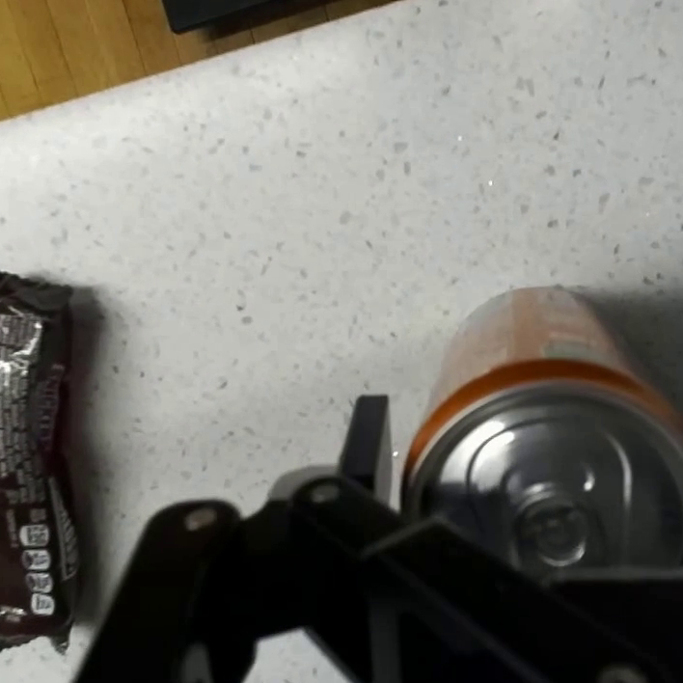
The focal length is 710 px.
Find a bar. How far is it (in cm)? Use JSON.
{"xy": [17, 463], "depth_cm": 21.1}
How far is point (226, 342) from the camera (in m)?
0.228
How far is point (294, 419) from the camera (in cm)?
23.1
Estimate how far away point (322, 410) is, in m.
0.230
